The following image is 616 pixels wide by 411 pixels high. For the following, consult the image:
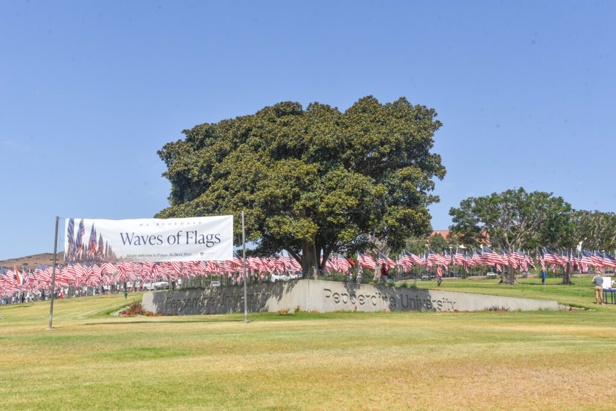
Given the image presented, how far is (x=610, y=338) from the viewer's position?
52.8 feet

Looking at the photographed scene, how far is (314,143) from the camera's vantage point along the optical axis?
35531 millimetres

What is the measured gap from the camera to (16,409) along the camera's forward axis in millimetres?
7703

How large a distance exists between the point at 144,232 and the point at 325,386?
15340mm

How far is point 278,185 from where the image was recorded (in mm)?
33844

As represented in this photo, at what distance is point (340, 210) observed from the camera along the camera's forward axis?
109ft

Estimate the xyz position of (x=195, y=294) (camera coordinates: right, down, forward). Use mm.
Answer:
(-8058, 6416, 41250)

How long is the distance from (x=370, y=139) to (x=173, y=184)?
17.7 meters

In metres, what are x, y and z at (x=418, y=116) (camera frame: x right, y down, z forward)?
(8.14, -6.50, 42.09)

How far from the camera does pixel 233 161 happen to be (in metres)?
38.2

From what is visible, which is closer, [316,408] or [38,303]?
[316,408]

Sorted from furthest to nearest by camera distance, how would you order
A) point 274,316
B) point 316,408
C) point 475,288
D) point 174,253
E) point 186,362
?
point 475,288, point 274,316, point 174,253, point 186,362, point 316,408

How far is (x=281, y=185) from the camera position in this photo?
111 ft

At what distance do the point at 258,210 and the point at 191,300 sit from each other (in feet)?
37.6

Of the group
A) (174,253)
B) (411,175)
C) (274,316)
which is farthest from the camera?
(411,175)

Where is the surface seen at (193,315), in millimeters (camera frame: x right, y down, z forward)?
(-7689, 7366, 38531)

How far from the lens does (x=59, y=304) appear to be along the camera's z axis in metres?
61.7

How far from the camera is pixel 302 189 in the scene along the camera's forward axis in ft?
113

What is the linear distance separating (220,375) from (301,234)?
2265 centimetres

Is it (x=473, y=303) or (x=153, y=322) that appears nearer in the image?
(x=153, y=322)

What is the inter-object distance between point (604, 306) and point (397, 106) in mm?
19185

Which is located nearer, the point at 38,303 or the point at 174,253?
the point at 174,253

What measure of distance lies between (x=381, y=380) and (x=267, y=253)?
3210 cm
